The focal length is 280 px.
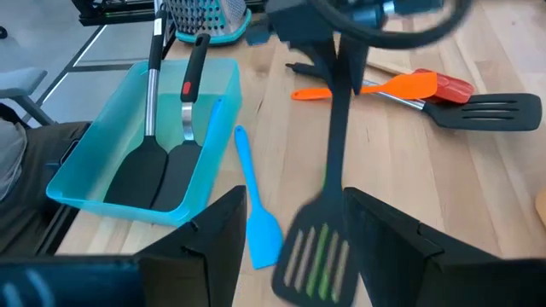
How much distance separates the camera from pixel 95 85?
200.3cm

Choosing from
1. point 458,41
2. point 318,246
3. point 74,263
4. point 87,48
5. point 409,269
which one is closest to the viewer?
point 74,263

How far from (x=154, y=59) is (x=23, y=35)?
329.3cm

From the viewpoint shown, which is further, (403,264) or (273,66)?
(273,66)

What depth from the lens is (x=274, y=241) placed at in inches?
12.47

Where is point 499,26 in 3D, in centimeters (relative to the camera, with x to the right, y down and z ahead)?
(39.1, -21.5, 47.0)

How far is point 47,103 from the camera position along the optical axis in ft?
6.441

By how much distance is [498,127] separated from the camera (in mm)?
318

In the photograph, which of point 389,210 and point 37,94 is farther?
point 37,94

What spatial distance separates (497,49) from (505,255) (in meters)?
0.338

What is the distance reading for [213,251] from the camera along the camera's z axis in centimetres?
6.3

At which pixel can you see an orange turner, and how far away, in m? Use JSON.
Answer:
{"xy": [401, 85], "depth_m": 0.393}

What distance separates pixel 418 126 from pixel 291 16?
10.50 inches

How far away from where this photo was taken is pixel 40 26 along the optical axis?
2.729 m

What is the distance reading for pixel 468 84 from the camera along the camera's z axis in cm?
38.6

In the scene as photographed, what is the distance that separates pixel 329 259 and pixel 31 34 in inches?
140.72

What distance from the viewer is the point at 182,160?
0.398 metres

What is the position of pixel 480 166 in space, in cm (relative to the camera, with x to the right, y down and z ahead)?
(25.4, 1.8, 33.3)
